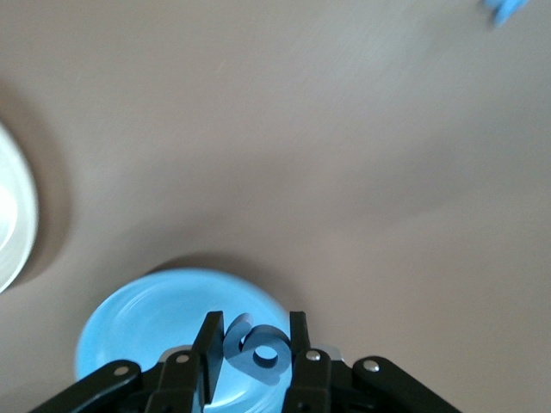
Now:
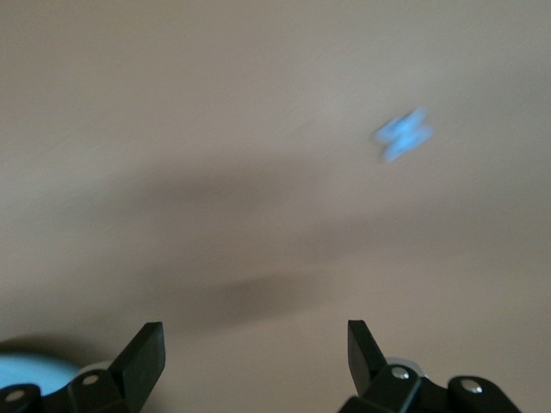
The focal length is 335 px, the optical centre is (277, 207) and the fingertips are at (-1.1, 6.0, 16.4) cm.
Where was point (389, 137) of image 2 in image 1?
[498, 0]
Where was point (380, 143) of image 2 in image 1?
[489, 8]
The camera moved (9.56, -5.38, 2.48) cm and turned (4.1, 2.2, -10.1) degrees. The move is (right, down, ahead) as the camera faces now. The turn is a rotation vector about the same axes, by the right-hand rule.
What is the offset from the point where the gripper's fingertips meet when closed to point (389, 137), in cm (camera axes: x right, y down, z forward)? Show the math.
In image 1: (498, 0)
Lens distortion: small
With the camera's turn undone = (498, 0) rotated by (-4.1, -2.2, 10.1) degrees = (501, 74)
Parallax in x = 501 - 389 = 112 px
Pixels from centre = 501 - 277 = 224 px
Depth = (focal length * move right - pixels from centre * move ahead) / parallax = (335 * 9.56 - 224 * 2.48) / 112 = (3202.6 - 555.52) / 112 = 2647.08 / 112 = 23.6 cm
Right of the camera = (x - centre x) * depth / focal length = (389 - 277) * 23.6 / 335 = 7.9 cm
Down from the camera = (y - centre y) * depth / focal length = (137 - 207) * 23.6 / 335 = -4.9 cm
From the fingertips = (right, down, depth) - fingertips = (7.9, -4.9, 23.6) - (-1.1, 6.0, 16.4) = (9.0, -10.9, 7.2) cm
If I closed now, would that point be between the fingertips? no
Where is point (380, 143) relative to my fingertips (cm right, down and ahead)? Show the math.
In image 1: (489, 8)
Lens distortion: small
With the camera's turn undone = (489, 8) rotated by (-4.1, -2.2, 10.1) degrees = (492, 80)
Parallax in x = 492 - 380 = 112 px
Pixels from centre = 492 - 277 = 215 px
Depth = (focal length * move right - pixels from centre * move ahead) / parallax = (335 * 9.56 - 215 * 2.48) / 112 = (3202.6 - 533.2) / 112 = 2669.4 / 112 = 23.8 cm
Right of the camera = (x - centre x) * depth / focal length = (380 - 277) * 23.8 / 335 = 7.3 cm
Down from the camera = (y - centre y) * depth / focal length = (143 - 207) * 23.8 / 335 = -4.5 cm
From the fingertips = (right, down, depth) - fingertips = (7.3, -4.5, 23.8) - (-1.1, 6.0, 16.4) = (8.4, -10.5, 7.4) cm
If I closed now, would that point be between the fingertips? no
